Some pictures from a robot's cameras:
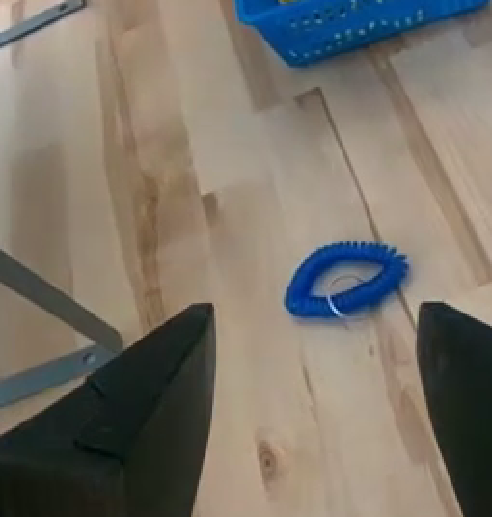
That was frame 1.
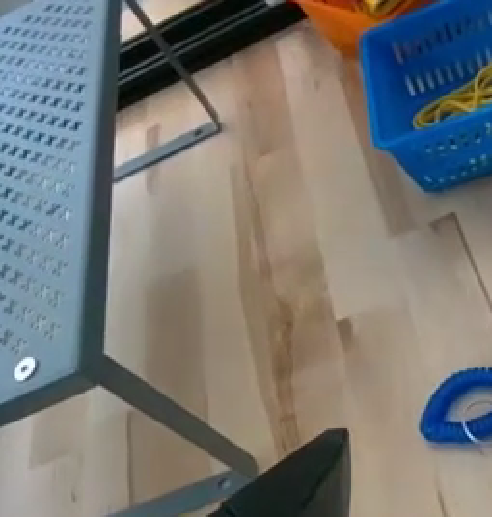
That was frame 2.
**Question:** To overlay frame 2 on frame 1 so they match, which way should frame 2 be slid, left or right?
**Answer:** left

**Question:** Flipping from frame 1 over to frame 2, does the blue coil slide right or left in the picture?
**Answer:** right

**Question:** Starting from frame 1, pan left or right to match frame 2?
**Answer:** left

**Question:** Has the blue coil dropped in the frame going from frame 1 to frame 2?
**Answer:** yes

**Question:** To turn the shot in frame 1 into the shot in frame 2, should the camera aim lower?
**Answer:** no

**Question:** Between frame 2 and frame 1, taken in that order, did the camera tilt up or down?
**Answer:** down

